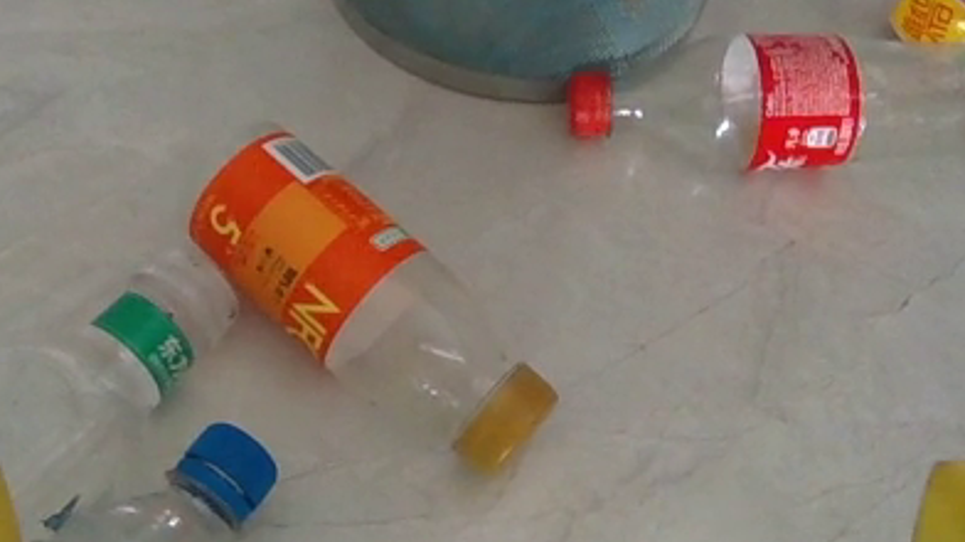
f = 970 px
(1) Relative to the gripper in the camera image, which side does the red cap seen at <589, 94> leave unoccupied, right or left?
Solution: left
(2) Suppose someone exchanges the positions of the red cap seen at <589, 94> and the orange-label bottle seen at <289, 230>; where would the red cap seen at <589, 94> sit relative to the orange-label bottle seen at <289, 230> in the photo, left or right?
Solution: left
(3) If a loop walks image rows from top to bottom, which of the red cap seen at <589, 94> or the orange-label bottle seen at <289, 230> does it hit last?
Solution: the orange-label bottle
